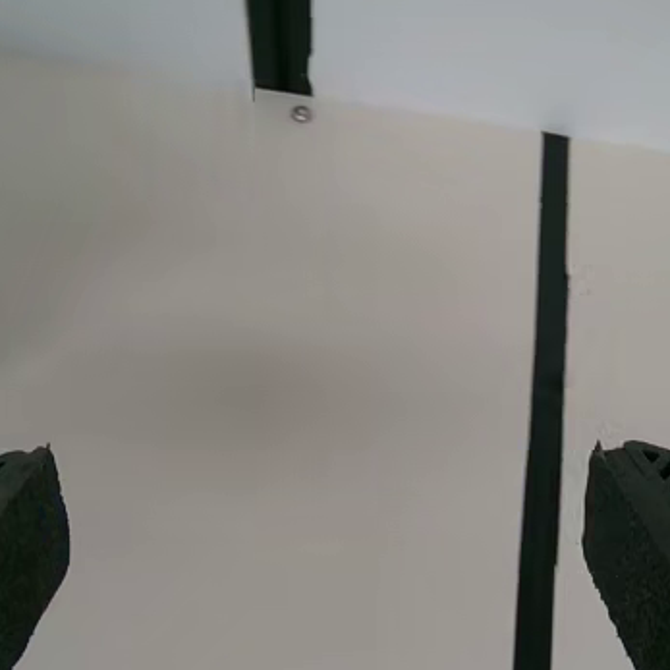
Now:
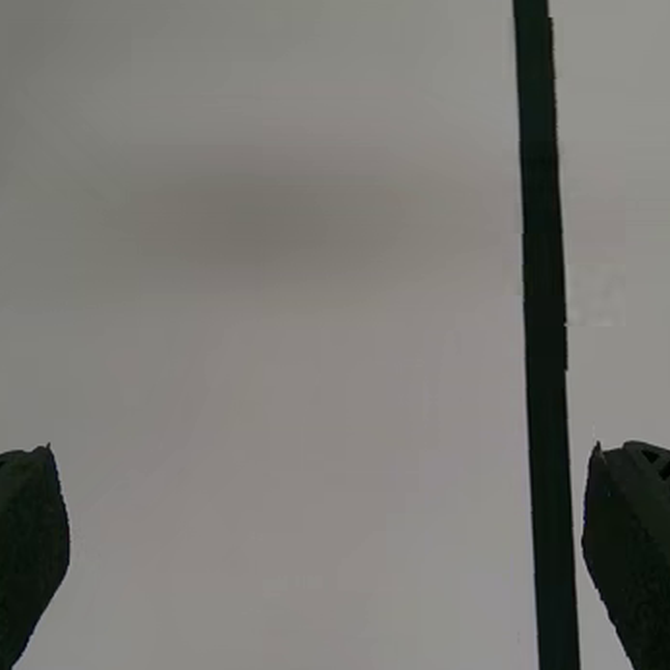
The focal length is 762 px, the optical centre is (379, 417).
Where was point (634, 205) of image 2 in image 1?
[624, 435]
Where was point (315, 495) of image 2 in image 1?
[307, 646]
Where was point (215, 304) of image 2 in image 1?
[246, 455]
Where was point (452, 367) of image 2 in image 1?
[451, 548]
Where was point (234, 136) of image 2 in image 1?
[290, 320]
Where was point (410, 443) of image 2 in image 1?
[403, 611]
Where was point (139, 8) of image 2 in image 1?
[231, 209]
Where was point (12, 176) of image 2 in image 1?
[90, 318]
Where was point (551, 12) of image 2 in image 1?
[567, 273]
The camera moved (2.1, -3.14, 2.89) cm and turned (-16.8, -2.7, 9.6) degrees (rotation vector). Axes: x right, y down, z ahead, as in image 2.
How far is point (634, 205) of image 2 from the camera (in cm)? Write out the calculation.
Same point in image 1: (624, 435)
Lens distortion: small
With the camera's turn undone = (624, 435) rotated by (16.8, 2.7, -9.6) degrees = (657, 158)
Shift in y = 158 - 205 = -47 px
Pixels from centre = 158 - 417 = -259 px
Depth = (focal length * move down - pixels from centre * move ahead) / shift = (762 * (-3.14) - (-259) * 2.89) / (-47) = (-2392.68 - (-748.51)) / (-47) = -1644.17 / (-47) = 35.0 cm
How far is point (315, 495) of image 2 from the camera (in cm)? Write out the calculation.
Same point in image 1: (307, 646)
Lens distortion: small
With the camera's turn undone = (307, 646) rotated by (16.8, 2.7, -9.6) degrees = (365, 422)
Shift in y = 422 - 495 = -73 px
Pixels from centre = 422 - 417 = 5 px
Depth = (focal length * move down - pixels from centre * move ahead) / shift = (762 * (-3.14) - 5 * 2.89) / (-73) = (-2392.68 - 14.45) / (-73) = -2407.13 / (-73) = 33.0 cm
